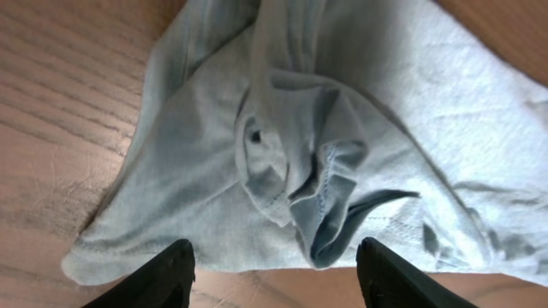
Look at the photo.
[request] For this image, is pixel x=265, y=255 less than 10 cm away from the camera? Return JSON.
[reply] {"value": false}
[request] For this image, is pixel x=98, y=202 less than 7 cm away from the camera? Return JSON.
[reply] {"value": false}
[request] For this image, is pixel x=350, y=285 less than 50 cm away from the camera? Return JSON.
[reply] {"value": true}
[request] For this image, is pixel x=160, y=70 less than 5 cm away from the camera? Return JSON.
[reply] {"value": false}
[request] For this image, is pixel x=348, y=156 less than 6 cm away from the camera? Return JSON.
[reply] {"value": false}
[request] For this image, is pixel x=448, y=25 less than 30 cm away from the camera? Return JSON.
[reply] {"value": true}
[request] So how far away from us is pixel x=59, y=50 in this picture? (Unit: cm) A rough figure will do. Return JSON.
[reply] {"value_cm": 11}
